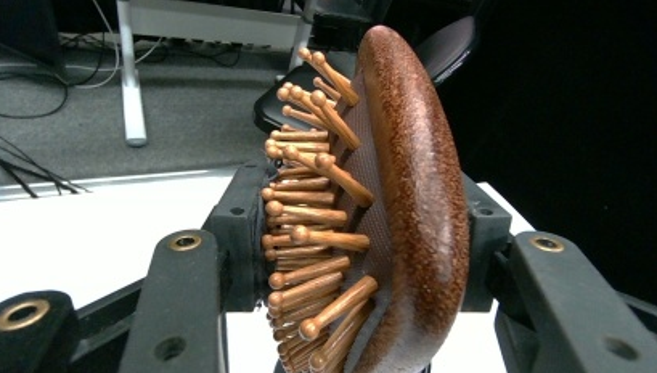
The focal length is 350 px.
<question>Would you say the brush @ 402,219 is behind the surface at 333,193, depth-wise, from the camera's view?</question>
<answer>no</answer>
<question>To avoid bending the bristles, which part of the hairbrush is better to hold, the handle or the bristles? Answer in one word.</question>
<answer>Handle</answer>
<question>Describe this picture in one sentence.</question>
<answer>A brown hairbrush with wooden bristles is held between the dark jaws of a gripper above a white surface, with a grey floor, cables and part of a chair in the background.</answer>
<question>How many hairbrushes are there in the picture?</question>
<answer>There is one hairbrush.</answer>
<question>For this image, determine the depth of the surface at 110,198. In inches, please.</question>
<answer>14.6 in</answer>
